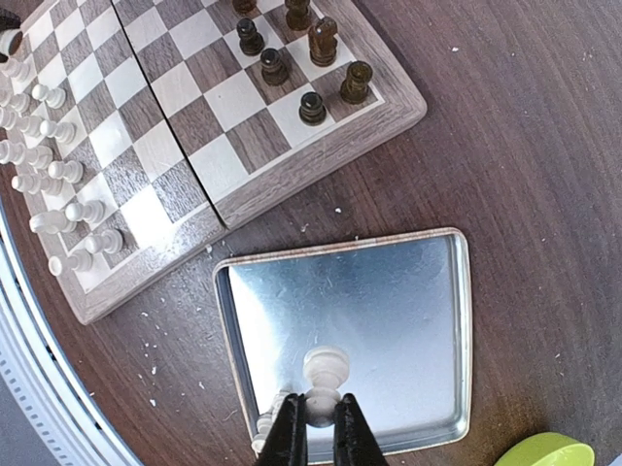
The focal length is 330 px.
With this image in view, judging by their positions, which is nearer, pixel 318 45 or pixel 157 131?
pixel 318 45

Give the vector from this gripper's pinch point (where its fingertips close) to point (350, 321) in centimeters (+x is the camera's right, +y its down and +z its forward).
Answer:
(2.2, 0.7, 12.6)

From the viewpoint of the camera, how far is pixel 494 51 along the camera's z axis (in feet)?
0.673

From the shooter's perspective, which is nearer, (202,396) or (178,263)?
(178,263)

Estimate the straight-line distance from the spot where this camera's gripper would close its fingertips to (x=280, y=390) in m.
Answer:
0.146

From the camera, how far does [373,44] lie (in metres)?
0.183

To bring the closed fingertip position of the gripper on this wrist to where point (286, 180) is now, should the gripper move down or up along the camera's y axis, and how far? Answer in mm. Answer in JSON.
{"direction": "up", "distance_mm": 84}

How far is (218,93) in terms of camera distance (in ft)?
0.609

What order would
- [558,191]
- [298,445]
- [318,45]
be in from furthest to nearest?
[558,191], [318,45], [298,445]

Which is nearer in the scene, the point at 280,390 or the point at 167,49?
the point at 167,49

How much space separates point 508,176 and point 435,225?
0.229 ft

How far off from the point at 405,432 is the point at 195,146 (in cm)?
25.9

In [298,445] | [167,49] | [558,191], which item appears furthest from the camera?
[558,191]

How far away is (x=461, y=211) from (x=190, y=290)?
0.197 metres

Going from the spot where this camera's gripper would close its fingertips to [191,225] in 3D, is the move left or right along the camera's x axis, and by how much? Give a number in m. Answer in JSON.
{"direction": "left", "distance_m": 0.076}

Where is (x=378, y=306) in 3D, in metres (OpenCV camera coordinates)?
(0.042, 0.051, 0.217)

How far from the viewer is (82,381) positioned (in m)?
0.227

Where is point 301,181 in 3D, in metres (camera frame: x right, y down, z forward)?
(-0.008, -0.029, 0.188)

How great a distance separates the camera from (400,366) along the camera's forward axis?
8.64 inches

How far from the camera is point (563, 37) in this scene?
202 mm

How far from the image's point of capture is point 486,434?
8.79 inches

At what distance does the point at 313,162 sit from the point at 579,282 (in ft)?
0.788

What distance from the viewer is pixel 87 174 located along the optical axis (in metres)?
0.190

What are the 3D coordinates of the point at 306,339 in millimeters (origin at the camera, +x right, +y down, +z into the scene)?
(-6, 75, 219)

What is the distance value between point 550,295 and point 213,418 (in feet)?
0.943

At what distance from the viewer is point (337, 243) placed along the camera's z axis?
21.5cm

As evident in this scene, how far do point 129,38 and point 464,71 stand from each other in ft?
0.803
